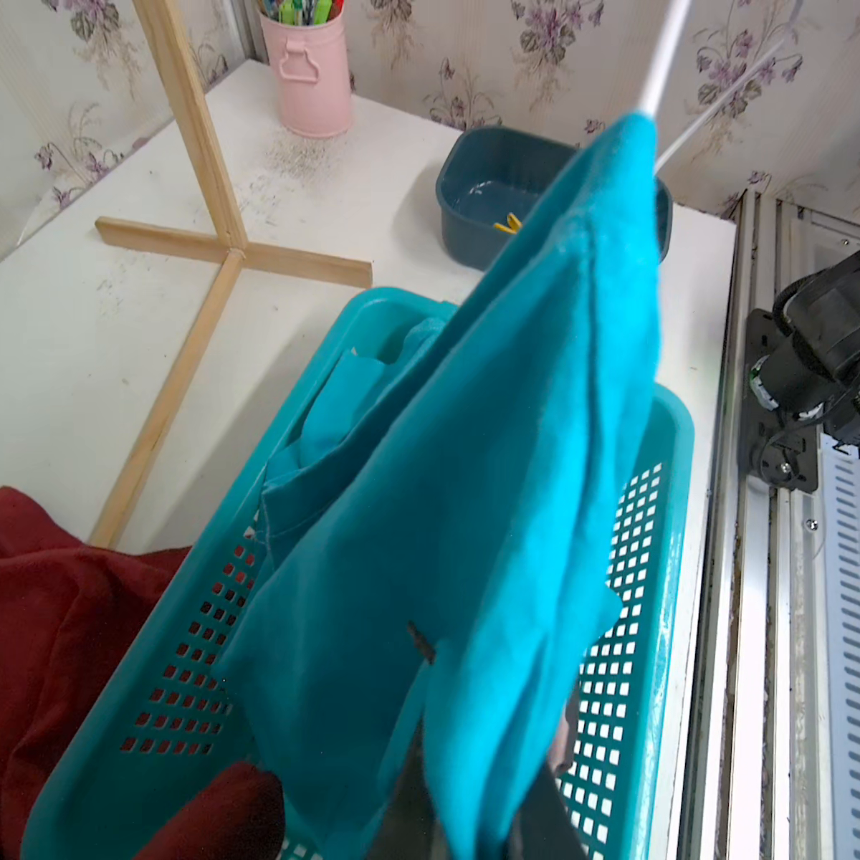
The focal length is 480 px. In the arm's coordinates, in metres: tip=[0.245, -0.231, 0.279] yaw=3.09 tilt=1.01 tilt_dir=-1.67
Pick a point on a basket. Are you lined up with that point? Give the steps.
Basket: at (111, 743)
Where the gripper would land, going straight down: (447, 721)
Offset right in the image: about -0.160 m
Offset up in the image: about -0.010 m
Image right, in the arm's axes = (cos(yaw), sin(yaw)) = (cos(3.09), sin(3.09)) = (-0.999, 0.052)
Image up, in the arm's axes = (-sin(yaw), cos(yaw)) = (-0.052, -0.999)
Move = offset right * image right + offset up * image up = -0.160 * (-0.999, 0.052) + (-0.010) * (-0.052, -0.999) = (0.160, 0.002) m
Target = tip + move = (0.245, -0.231) + (0.160, 0.002) = (0.405, -0.229) m
Distance to move = sqrt(0.160^2 + 0.002^2) = 0.160 m
Lined up (within 0.02 m)? 0.160 >= 0.02, so no
